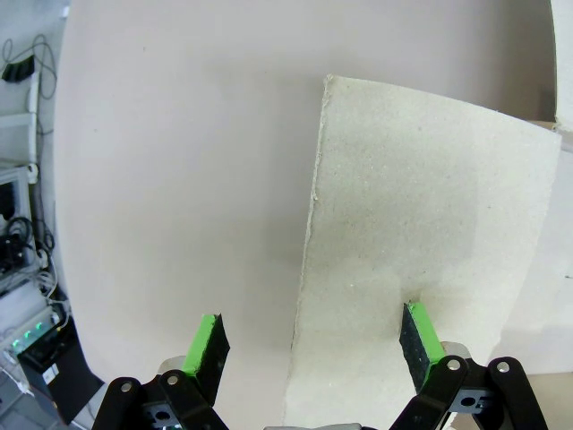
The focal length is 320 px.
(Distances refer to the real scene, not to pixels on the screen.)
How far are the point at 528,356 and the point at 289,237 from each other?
292 mm

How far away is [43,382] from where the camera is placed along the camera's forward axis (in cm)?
114.5

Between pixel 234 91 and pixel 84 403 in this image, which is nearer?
pixel 234 91

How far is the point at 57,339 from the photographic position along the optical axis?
137.2 cm

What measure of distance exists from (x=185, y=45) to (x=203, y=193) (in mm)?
133

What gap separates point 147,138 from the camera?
0.28 meters

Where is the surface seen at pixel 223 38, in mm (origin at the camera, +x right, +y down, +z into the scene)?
(-53, -151, 238)

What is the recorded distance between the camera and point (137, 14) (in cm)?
24.2

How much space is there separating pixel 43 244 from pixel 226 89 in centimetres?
189.3

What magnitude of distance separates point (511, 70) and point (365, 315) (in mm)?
227

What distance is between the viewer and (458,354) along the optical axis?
96 mm

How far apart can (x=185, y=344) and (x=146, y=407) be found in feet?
0.91

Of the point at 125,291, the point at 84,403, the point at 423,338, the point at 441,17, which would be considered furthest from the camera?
the point at 84,403

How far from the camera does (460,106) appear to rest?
0.377 ft

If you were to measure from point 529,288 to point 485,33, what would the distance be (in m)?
0.23

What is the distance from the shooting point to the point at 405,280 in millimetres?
140

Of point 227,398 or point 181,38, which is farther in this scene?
point 227,398

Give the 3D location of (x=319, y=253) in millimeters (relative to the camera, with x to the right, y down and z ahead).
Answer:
(14, 15, 140)

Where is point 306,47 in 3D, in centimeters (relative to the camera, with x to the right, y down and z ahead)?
(1.5, -13.4, 22.9)

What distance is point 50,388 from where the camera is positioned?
3.844ft

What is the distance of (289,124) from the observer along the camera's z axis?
250 millimetres

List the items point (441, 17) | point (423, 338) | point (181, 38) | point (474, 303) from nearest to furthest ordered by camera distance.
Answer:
point (423, 338)
point (474, 303)
point (441, 17)
point (181, 38)

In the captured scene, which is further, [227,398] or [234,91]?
[227,398]
